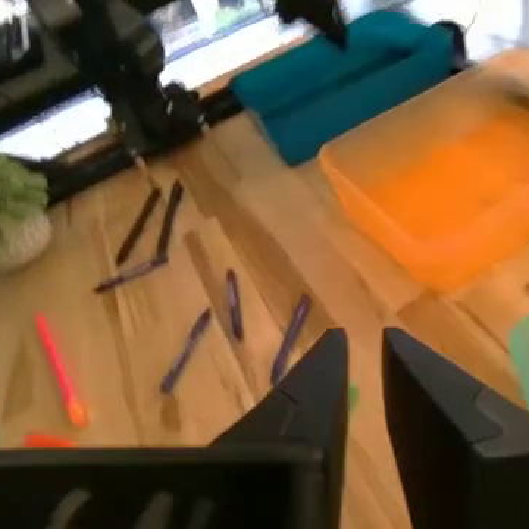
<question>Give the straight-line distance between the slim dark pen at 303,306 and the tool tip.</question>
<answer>31.6 cm</answer>
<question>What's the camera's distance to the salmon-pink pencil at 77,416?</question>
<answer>40.2 cm</answer>
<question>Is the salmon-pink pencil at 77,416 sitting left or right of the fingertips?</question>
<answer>left</answer>
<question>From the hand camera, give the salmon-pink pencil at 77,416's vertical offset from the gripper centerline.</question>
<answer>20.6 cm down</answer>
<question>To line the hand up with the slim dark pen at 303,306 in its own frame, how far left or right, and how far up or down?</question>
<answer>3.0 cm left, 12.7 cm down</answer>
